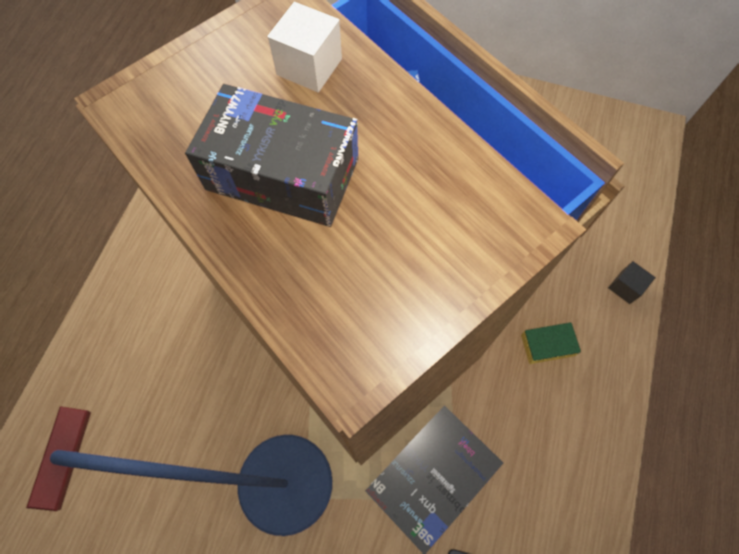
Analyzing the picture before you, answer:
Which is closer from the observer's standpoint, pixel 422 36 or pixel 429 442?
pixel 422 36

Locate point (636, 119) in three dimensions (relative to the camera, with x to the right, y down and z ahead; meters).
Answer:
(0.590, -0.348, 1.173)

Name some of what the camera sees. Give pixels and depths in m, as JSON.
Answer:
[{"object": "box", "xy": [275, 153], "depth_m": 0.454}, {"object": "block", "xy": [632, 283], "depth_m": 0.976}, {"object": "sponge", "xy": [551, 343], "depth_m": 0.952}, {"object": "cube", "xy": [306, 46], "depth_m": 0.512}]

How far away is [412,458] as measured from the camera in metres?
0.89

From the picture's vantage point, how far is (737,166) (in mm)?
1907

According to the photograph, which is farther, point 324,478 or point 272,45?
point 324,478

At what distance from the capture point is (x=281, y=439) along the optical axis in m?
0.91

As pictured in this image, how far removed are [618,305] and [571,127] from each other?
0.56 metres

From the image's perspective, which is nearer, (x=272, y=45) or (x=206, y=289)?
(x=272, y=45)

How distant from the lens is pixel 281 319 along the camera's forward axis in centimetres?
46.4

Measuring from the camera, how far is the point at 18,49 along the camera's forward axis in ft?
6.96

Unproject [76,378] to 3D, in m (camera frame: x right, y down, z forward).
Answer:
(-0.532, 0.183, 0.964)

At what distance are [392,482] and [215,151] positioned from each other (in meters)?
0.64

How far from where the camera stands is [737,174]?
189.4cm

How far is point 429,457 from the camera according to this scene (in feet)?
2.92

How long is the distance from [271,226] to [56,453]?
0.925 feet

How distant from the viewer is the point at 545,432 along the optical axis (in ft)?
3.04

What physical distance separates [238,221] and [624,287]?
0.77m
